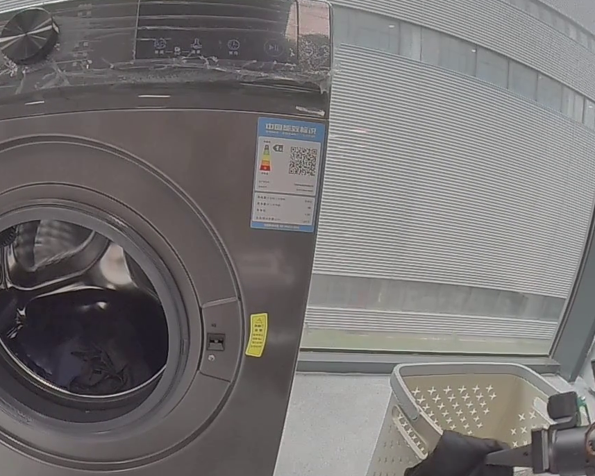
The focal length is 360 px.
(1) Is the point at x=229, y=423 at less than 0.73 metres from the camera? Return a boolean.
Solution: true
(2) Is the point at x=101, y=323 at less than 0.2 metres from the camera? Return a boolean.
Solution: false
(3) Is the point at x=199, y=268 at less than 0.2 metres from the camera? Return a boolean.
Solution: false
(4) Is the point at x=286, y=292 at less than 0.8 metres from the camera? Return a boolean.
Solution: true
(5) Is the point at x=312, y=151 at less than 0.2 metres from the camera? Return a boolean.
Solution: false
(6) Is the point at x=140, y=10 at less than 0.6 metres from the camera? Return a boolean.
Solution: true
